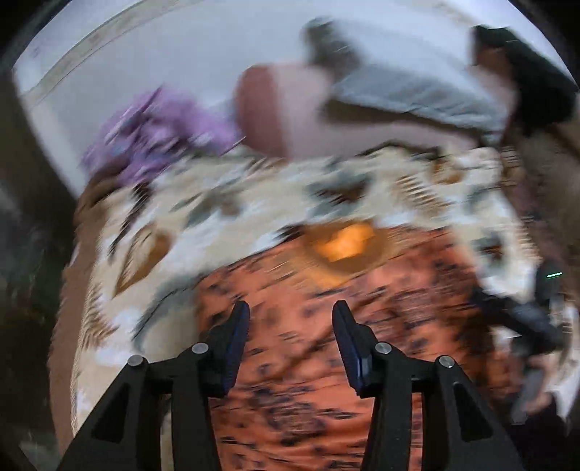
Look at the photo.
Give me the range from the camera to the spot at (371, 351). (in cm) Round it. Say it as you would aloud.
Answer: Seven centimetres.
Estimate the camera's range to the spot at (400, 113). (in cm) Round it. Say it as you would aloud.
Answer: Forty-one centimetres.
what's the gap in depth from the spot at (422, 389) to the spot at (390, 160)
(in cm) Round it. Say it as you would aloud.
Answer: Thirty-nine centimetres.
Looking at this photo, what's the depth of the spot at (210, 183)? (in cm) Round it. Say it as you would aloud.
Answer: Forty-two centimetres.
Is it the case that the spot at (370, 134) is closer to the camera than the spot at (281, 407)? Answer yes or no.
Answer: No.
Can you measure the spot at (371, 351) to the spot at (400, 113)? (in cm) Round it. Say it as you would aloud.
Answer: Fifty-five centimetres.
